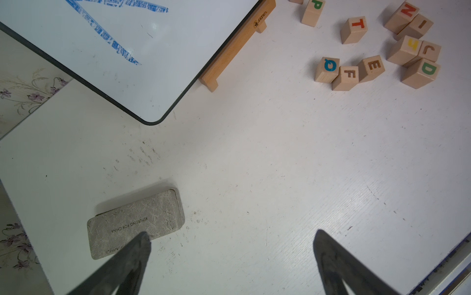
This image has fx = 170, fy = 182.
| the grey eraser at <135, 222> horizontal side vs hand | left |
| tool tip to the grey eraser at <135, 222> along axis (cm) | 13.3 |
